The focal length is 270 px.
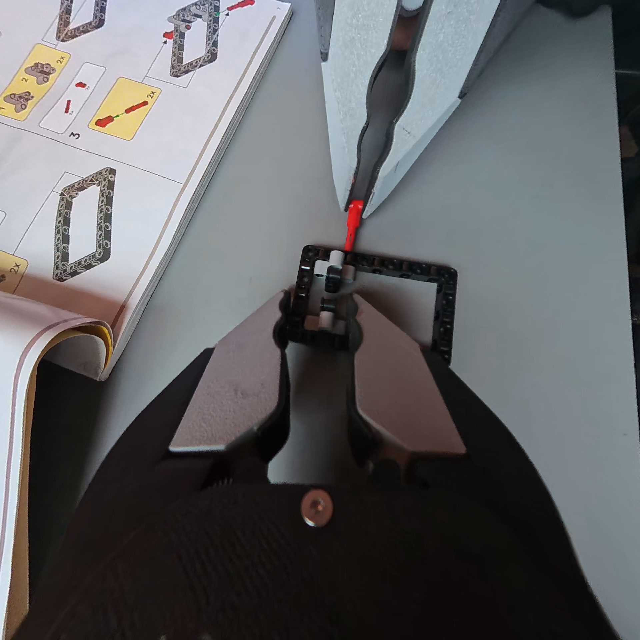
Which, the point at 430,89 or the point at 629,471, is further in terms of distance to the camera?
the point at 629,471

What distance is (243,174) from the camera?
0.168 meters

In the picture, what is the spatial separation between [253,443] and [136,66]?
9.74 inches

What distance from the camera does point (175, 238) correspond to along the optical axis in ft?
0.514

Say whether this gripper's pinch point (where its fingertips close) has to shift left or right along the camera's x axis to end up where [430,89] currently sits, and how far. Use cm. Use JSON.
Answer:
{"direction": "right", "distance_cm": 4.8}

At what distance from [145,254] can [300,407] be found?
0.123 metres

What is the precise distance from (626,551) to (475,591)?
174 millimetres

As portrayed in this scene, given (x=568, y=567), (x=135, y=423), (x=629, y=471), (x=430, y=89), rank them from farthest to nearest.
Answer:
(x=629, y=471), (x=430, y=89), (x=135, y=423), (x=568, y=567)

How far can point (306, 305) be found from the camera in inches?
5.91

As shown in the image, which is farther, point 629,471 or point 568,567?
point 629,471

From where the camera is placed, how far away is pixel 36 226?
154 millimetres

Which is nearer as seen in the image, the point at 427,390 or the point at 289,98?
the point at 427,390

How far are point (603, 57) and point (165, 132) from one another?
0.301 m

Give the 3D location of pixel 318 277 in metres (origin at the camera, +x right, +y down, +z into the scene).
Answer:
(-0.001, -0.025, 0.156)

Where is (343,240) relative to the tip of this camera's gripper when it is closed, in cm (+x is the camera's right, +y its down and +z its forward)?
(1.4, -3.3, 0.9)

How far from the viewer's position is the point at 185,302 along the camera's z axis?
0.502ft

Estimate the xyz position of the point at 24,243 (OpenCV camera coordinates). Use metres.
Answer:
(-0.167, -0.043, 0.152)

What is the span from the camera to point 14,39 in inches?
6.97

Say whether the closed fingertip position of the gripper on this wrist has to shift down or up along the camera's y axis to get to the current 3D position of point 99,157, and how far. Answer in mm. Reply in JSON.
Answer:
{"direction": "up", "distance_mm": 84}

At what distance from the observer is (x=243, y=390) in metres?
0.078

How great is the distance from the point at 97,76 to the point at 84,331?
174mm

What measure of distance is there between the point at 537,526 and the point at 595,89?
0.904 ft

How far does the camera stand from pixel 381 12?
10.6cm

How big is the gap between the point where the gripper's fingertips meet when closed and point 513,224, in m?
0.127

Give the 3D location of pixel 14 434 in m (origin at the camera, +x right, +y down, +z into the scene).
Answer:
(-0.114, 0.043, 0.101)

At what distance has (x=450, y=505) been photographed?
5.0cm

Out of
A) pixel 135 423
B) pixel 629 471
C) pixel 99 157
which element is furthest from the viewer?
pixel 99 157
